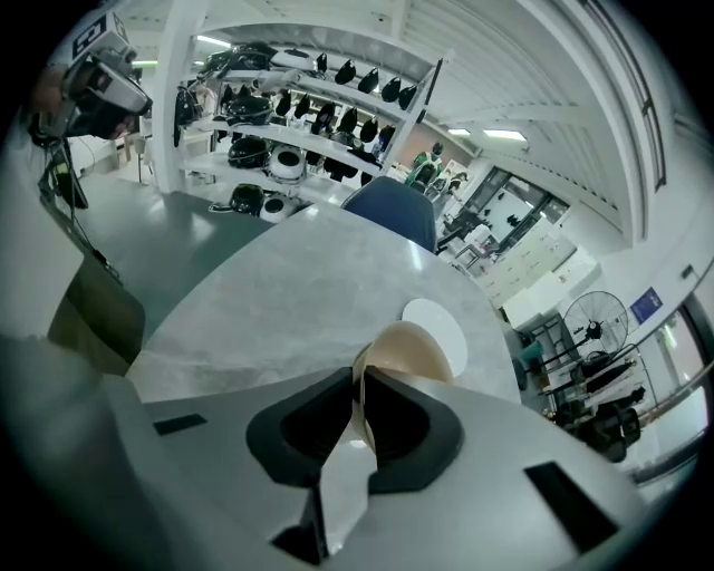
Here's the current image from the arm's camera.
The 3D distance between the spot at column 377, row 132 and the spot at column 241, row 152 comes to 126 centimeters.
Of the two, the spot at column 291, row 191 and the spot at column 262, row 281, the farther is the spot at column 291, row 191.
The Euclidean distance from the spot at column 262, row 281 to the spot at column 392, row 276 measures 25 centimeters.
The real-world distance between the spot at column 476, row 168 and the spot at column 338, row 189 is approximately 582 centimeters.
Looking through the camera, the spot at column 392, row 276 is about 36 centimeters away.
The spot at column 241, row 152 appears at a camera distance of 108 centimeters.
Of the spot at column 476, row 168 and the spot at column 338, row 189, the shallower in depth is the spot at column 338, row 189.
